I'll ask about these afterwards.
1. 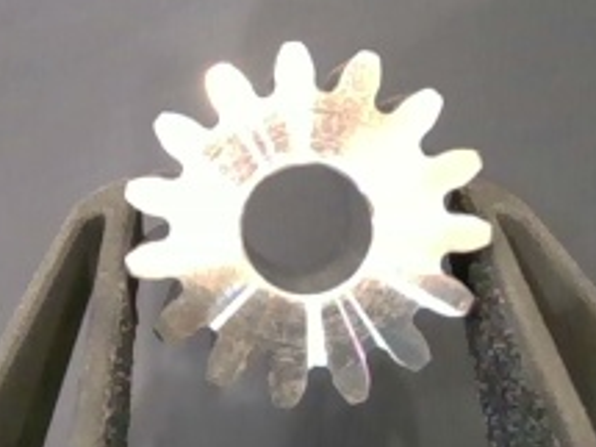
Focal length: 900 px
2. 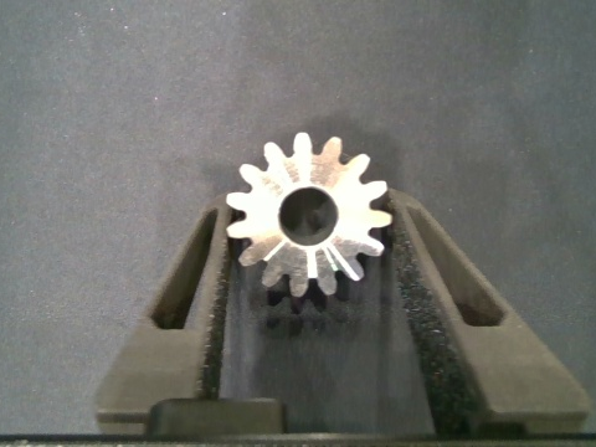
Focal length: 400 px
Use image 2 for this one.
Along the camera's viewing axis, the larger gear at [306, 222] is 114 millimeters out.
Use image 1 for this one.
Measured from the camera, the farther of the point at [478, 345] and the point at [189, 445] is the point at [189, 445].
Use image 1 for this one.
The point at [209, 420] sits 186 millimeters from the camera.
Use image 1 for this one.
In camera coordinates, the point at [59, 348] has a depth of 93 millimeters.
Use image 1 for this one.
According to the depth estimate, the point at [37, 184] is 185 millimeters from the camera.
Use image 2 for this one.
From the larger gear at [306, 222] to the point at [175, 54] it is 65 millimeters.
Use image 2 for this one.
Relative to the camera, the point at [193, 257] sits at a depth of 94 millimeters.
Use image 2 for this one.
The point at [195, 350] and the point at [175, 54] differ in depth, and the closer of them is the point at [195, 350].
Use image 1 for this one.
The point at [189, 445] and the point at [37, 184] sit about 63 millimeters from each other.
